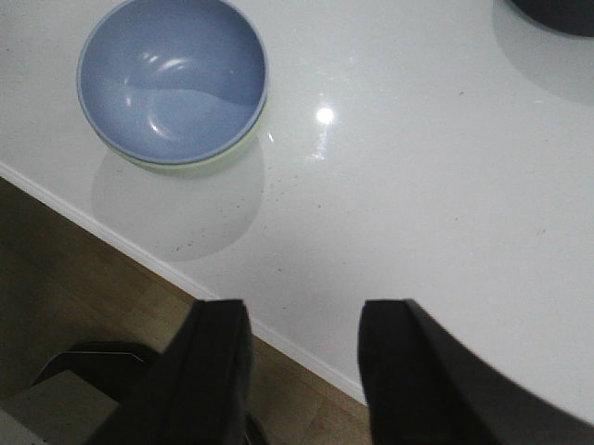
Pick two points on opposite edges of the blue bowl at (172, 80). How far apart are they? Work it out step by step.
Real span ≈ 13.0 cm
Edges: (77, 83), (264, 83)
Span in pixels = 264 - 77 = 187 px
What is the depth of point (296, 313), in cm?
33.8
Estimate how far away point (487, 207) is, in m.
0.370
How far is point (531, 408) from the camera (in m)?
0.070
